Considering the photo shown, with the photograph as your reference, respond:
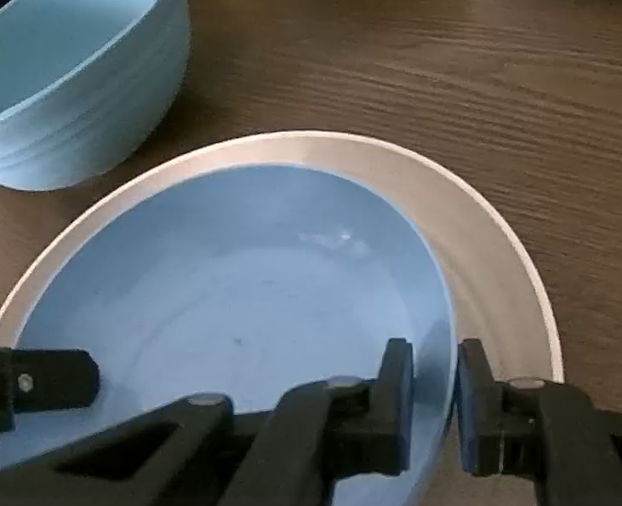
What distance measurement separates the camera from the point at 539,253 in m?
0.199

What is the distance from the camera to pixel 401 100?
0.882 ft

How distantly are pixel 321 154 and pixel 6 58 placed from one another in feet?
0.721

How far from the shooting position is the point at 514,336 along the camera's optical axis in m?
0.153

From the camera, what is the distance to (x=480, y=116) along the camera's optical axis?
247 mm

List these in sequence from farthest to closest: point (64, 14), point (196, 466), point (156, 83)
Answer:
1. point (64, 14)
2. point (156, 83)
3. point (196, 466)

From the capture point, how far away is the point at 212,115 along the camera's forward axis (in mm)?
307

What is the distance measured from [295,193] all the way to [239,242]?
1.04 inches

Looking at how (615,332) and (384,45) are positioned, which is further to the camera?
(384,45)

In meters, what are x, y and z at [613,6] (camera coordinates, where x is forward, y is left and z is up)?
(0.267, -0.145, 0.121)

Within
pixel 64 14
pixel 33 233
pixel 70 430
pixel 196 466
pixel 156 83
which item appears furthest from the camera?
pixel 64 14

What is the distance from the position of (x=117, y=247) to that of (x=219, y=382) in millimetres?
55

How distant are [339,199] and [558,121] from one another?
109mm

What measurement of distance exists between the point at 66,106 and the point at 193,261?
8.8 centimetres

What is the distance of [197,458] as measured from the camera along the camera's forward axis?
0.079 m

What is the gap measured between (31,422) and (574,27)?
274 millimetres

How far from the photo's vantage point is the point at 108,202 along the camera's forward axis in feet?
0.789

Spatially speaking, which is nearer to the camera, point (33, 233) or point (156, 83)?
point (156, 83)

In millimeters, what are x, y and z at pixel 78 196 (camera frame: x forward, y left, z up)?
(302, 117, 26)

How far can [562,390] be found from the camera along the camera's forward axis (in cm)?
9.4

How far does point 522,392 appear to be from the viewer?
0.324 feet

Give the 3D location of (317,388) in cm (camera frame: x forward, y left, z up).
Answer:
(10.0, -0.1, -2.2)

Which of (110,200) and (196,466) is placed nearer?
(196,466)
